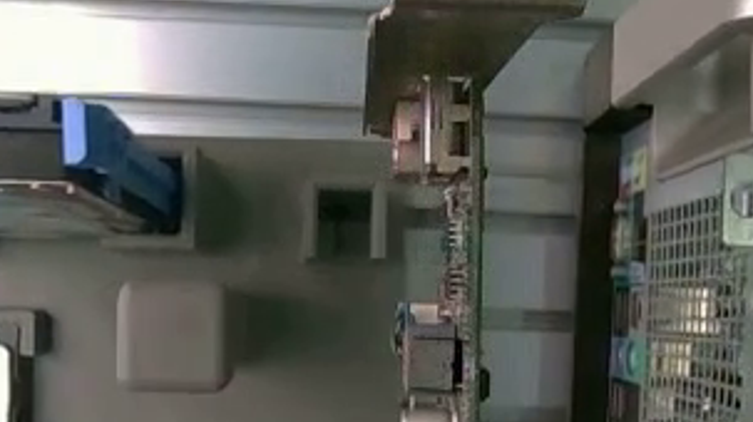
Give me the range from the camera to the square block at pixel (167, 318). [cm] 25.4 cm or so.
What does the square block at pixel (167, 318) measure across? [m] About 0.028 m.
